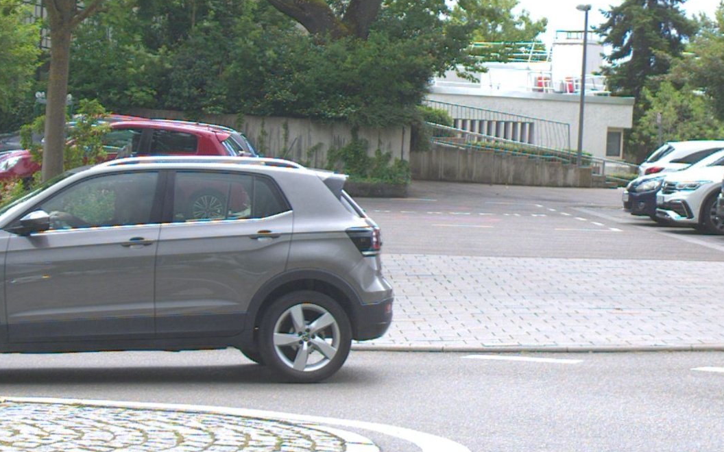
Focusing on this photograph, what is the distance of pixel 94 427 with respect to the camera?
12844 millimetres

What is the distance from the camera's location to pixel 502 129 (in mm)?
70149

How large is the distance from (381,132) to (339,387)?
34.4 meters

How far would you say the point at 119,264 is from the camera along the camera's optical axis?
53.1ft

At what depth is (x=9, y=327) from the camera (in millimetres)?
16109

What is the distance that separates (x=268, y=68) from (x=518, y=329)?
2977 centimetres

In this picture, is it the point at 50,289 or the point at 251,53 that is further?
the point at 251,53

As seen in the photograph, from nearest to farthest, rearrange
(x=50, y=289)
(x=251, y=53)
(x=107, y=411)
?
(x=107, y=411) < (x=50, y=289) < (x=251, y=53)

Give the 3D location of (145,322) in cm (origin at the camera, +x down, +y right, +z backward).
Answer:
(66, -150, -1627)

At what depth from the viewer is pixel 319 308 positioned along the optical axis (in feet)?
54.0

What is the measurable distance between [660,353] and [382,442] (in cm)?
681

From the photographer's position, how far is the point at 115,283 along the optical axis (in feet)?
53.0

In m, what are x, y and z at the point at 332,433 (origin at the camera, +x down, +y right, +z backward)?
(1.14, -0.17, -12.98)

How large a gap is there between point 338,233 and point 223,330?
1063 millimetres

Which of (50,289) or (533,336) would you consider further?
(533,336)

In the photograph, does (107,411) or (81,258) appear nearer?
(107,411)

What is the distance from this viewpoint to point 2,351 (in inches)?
637

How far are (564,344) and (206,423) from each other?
664 centimetres

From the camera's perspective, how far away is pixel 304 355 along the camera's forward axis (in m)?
17.0

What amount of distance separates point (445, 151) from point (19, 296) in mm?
40367

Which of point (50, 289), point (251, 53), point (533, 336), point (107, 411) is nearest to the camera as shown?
point (107, 411)

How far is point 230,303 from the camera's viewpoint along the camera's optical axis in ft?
53.5

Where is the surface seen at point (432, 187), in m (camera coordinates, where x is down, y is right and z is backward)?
(-0.82, 1.49, -49.70)
